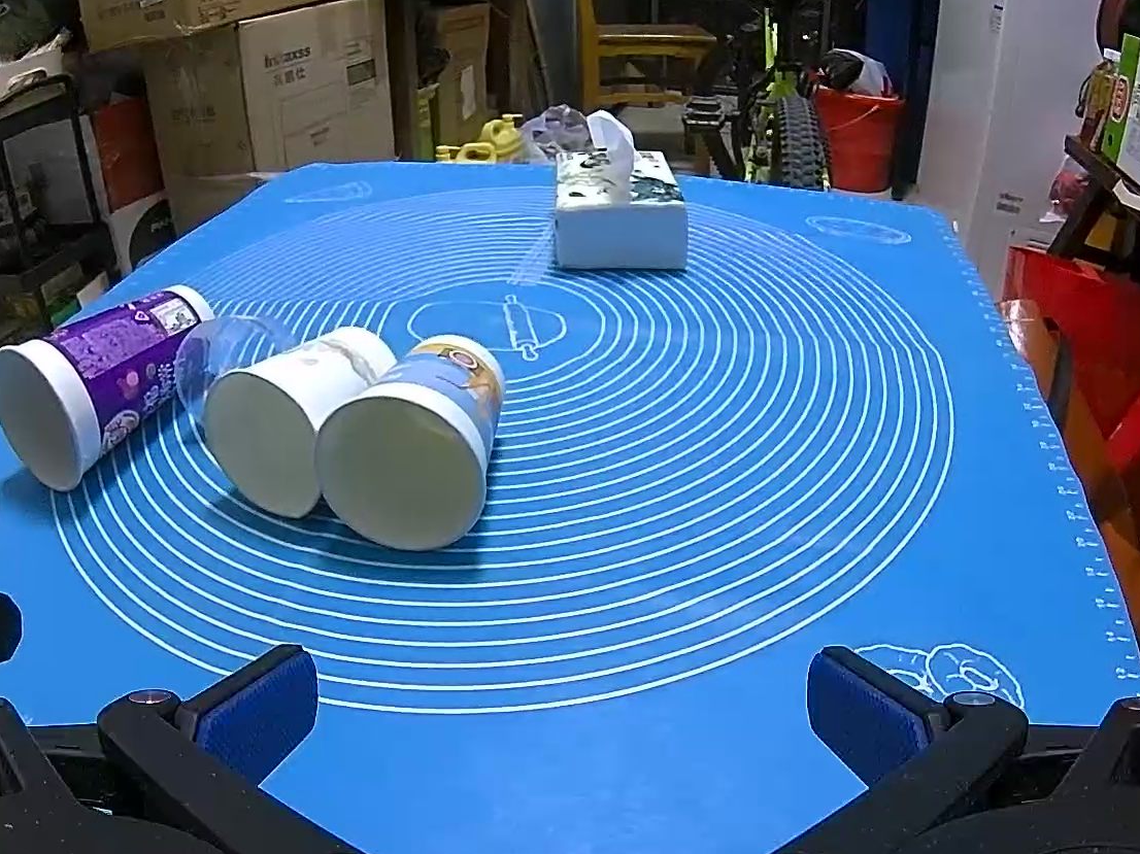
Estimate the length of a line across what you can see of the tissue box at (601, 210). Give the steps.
True size ≈ 8.7 cm
Opposite edges: (556, 210), (685, 210)
Size in the image = 685 − 556 = 129 px
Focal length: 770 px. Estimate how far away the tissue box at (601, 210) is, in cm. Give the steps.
Depth = focal length × true size ÷ size in the image = 770 × 8.7 ÷ 129 = 51.9 cm
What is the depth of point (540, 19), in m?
2.057
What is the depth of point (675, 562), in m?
0.303
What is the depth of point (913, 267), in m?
0.540
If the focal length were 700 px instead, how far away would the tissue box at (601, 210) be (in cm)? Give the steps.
Depth = focal length × true size ÷ size in the image = 700 × 8.7 ÷ 129 = 47.2 cm
